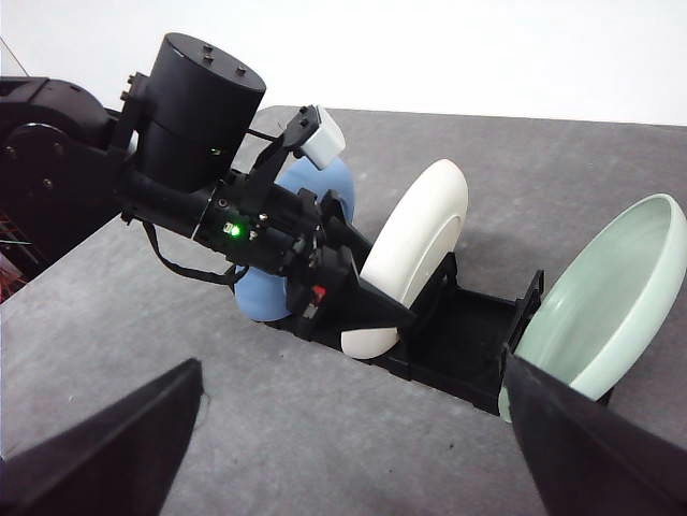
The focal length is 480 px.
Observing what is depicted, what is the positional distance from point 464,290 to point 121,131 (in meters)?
0.356

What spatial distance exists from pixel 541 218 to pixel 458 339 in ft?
0.668

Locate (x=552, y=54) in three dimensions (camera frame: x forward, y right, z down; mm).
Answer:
(675, 276, -280)

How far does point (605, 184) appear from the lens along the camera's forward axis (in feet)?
1.958

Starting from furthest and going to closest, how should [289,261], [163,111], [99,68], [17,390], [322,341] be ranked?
1. [99,68]
2. [17,390]
3. [322,341]
4. [289,261]
5. [163,111]

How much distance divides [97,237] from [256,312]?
0.533 meters

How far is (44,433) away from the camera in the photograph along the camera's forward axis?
1.836 ft

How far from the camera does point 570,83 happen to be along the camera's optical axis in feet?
2.257

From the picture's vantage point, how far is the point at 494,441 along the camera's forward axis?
407 millimetres

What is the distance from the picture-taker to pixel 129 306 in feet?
2.284

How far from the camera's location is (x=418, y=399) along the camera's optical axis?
1.496ft

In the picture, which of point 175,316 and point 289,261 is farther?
point 175,316

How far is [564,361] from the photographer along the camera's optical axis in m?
0.411

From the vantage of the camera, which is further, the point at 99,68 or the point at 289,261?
the point at 99,68

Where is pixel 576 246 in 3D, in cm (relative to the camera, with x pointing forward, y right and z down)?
(53.8, 24.7, -1.1)

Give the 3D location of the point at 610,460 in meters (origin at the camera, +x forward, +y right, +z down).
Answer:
(0.080, 0.042, 0.033)

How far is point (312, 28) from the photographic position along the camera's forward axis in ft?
2.917

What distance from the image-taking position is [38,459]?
7.7cm

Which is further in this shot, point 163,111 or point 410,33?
point 410,33

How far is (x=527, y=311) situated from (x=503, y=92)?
454 mm

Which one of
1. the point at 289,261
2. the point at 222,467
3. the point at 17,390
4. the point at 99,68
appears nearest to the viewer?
the point at 289,261

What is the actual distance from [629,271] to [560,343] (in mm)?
85

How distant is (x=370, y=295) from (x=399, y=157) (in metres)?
0.485
